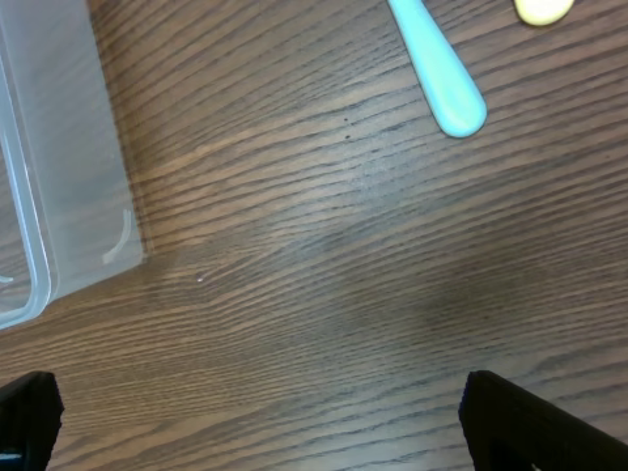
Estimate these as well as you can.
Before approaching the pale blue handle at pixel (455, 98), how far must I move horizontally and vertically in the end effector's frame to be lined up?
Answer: right: 9.7 cm and up: 4.6 cm
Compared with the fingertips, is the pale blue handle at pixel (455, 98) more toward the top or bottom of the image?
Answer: top
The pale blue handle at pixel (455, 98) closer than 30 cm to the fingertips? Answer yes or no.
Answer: yes
